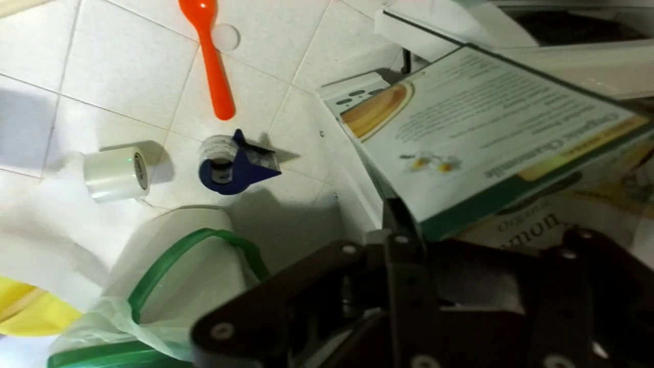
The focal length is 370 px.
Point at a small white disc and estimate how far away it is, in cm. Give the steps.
Pixel: (228, 37)
Edges: (212, 38), (240, 38)
Size in pixels = 240 - 212 = 28 px
Real size ≈ 2.9 cm
Distance from the camera = focal length · real size / size in pixels = 370 · 2.9 / 28 = 38.3 cm
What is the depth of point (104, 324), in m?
0.302
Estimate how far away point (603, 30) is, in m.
0.431
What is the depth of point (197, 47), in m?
0.401
